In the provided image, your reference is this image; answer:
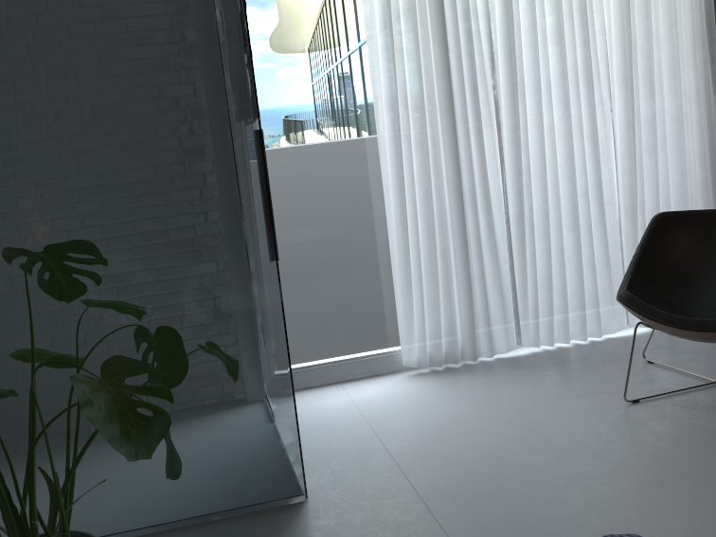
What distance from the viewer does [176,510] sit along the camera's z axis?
282 centimetres

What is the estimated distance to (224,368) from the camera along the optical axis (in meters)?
2.78

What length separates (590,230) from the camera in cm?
422

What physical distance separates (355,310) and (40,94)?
2032 millimetres

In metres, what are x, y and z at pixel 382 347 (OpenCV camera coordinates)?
(0.12, 0.39, 4.22)

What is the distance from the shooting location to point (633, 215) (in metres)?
4.25

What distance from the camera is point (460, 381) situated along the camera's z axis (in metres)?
3.95

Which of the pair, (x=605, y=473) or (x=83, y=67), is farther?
(x=605, y=473)

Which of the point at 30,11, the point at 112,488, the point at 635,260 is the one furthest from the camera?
the point at 635,260

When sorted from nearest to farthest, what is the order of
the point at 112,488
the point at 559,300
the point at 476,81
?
the point at 112,488 < the point at 476,81 < the point at 559,300

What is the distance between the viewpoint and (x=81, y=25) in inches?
99.3

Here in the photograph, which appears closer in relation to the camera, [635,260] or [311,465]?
[311,465]

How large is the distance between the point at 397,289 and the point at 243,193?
151cm

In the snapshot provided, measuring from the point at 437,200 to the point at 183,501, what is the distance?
1.91 metres

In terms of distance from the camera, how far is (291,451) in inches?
113

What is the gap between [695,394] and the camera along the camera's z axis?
11.3 ft

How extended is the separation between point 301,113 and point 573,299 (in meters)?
1.68

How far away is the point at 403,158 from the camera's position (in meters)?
4.01

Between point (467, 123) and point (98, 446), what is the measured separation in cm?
225

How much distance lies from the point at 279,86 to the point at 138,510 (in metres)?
2.02

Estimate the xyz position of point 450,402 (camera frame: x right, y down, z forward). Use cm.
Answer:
(40, 58, 369)

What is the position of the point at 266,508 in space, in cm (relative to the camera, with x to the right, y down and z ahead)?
(-31, 81, 288)
